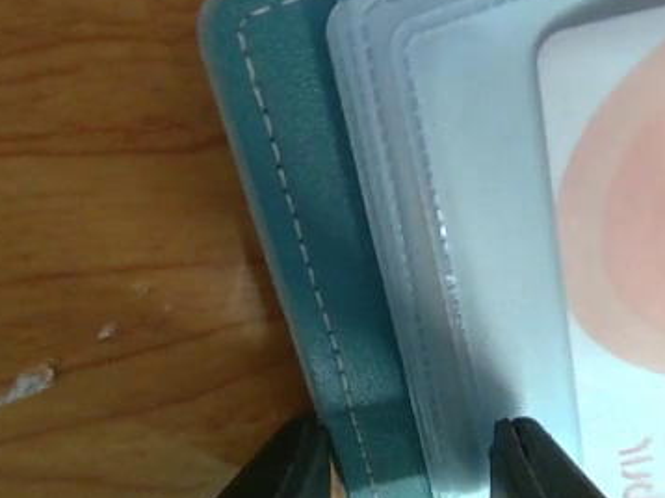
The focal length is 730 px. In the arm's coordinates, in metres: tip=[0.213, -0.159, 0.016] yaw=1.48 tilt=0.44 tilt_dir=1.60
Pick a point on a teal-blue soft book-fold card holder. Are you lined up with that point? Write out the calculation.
Teal-blue soft book-fold card holder: pixel (264, 47)
Where the gripper would land: (407, 463)
Error right in the picture ~ -0.015 m
Error up in the picture ~ 0.055 m
Picture right, in the arm's axes = (cos(yaw), sin(yaw)) = (cos(1.48), sin(1.48)) = (0.091, 0.996)
Picture up, in the arm's axes = (-sin(yaw), cos(yaw)) = (-0.996, 0.091)
Move = error right * picture right + error up * picture up = -0.015 * (0.091, 0.996) + 0.055 * (-0.996, 0.091) = (-0.056, -0.010) m
Target = tip + move = (0.213, -0.159) + (-0.056, -0.010) = (0.157, -0.169) m
Length of the move = sqrt((-0.056)**2 + (-0.010)**2) = 0.057 m
Lined up (within 0.02 m)? 0.057 >= 0.02, so no
